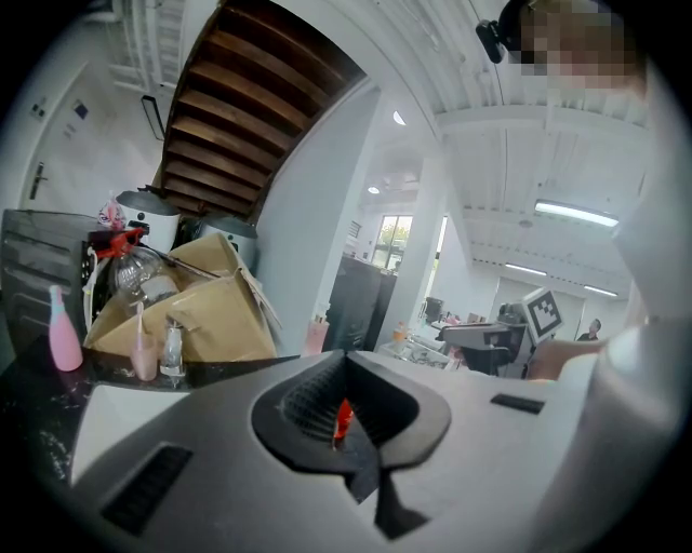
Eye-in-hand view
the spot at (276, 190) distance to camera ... 2.0m
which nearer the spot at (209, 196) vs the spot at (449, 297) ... The spot at (209, 196)
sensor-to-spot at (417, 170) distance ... 1.7m
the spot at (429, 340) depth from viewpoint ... 1.5m
